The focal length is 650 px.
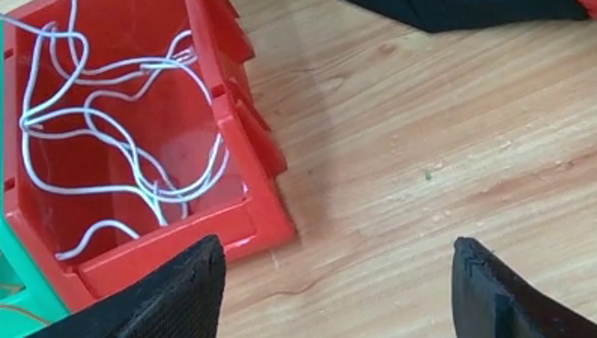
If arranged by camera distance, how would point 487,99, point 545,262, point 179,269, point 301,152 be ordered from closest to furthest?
point 179,269 < point 545,262 < point 487,99 < point 301,152

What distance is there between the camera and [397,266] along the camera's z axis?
31.6 cm

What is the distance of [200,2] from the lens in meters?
0.34

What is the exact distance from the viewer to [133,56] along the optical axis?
42.2 cm

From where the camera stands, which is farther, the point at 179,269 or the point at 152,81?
the point at 152,81

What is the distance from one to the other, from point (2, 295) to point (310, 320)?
0.19m

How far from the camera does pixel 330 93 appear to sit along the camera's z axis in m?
0.38

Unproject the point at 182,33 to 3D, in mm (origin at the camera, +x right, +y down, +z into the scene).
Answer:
(-71, -85, 416)

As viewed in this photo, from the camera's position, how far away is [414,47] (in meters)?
0.37

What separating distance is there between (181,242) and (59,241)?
0.200 ft

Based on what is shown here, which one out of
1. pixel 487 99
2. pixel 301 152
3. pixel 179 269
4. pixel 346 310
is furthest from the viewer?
pixel 301 152

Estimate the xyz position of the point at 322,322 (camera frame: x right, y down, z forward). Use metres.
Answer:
(0.013, 0.075, 0.318)

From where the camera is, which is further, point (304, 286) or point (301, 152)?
point (301, 152)

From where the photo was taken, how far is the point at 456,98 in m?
0.34

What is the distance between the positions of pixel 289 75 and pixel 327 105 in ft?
0.12

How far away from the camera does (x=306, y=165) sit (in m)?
0.36

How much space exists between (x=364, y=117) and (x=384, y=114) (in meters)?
0.01

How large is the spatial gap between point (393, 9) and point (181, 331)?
0.30 metres

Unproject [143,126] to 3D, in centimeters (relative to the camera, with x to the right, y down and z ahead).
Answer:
(-9.5, -2.6, 41.6)

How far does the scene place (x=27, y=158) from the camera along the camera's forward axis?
330 millimetres

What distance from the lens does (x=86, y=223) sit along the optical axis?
0.36 meters

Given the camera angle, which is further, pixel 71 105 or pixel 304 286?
pixel 71 105

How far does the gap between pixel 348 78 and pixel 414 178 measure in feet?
0.26
